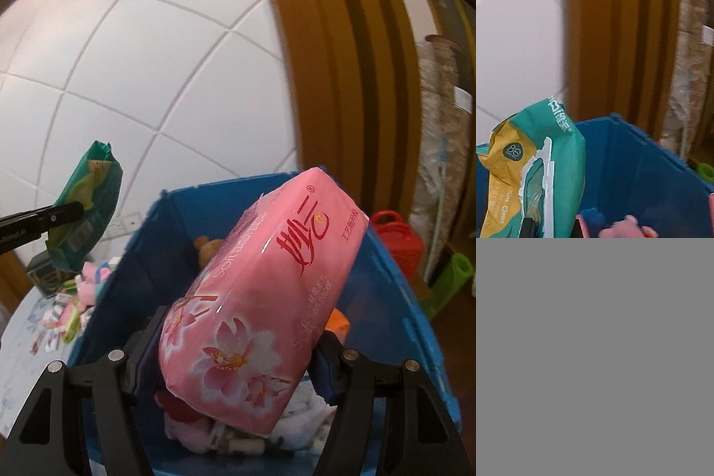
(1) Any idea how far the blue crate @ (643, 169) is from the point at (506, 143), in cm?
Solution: Around 41.5 cm
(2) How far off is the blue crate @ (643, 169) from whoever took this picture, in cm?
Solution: Around 50.4 cm
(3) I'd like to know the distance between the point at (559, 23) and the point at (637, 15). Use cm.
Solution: Around 25.4 cm
